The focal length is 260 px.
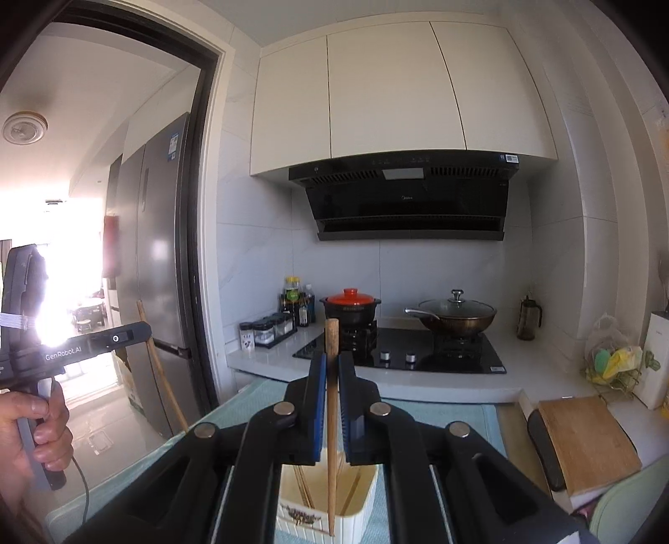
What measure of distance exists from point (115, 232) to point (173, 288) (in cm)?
84.0

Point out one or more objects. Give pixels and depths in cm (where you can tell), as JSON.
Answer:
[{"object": "black hob", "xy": [401, 356], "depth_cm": 87.6}, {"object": "cream plastic utensil holder", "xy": [322, 519]}, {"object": "glass-lidded wok", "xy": [455, 315]}, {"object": "red-lidded black pot", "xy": [350, 307], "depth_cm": 97.0}]

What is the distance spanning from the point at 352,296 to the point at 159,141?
3.965 feet

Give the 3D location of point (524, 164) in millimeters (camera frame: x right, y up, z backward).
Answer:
(748, 482, -690)

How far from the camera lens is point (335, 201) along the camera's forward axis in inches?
43.18

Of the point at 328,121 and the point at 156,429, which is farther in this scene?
the point at 156,429

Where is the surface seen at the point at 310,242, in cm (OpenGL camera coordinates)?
(-10.9, 25.1, -136.2)

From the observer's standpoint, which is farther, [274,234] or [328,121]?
[274,234]

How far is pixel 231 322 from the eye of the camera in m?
0.958

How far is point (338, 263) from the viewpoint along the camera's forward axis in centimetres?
132.2

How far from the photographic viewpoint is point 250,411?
25.77 inches

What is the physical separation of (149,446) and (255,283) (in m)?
1.409

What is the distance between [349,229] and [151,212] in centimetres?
96.2

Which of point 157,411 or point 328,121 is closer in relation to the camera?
point 328,121

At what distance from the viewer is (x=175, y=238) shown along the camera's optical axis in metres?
0.878

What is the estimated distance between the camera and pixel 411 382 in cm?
69.6

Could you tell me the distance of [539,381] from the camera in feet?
1.814

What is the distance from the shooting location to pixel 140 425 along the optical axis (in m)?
1.354
